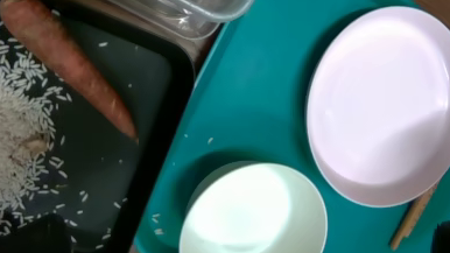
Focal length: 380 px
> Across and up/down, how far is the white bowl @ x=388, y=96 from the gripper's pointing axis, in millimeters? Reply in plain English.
In the tool frame, pointing the fingers straight at the white bowl @ x=388, y=96 calls for a shift of 133 millimeters right and 85 millimeters down.
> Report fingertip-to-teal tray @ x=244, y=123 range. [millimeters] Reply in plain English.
The teal tray @ x=244, y=123 is located 229 millimeters from the end effector's fingertips.
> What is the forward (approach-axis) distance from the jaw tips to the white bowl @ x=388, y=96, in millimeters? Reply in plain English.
The forward offset of the white bowl @ x=388, y=96 from the gripper's fingertips along the approach axis is 262 millimeters.
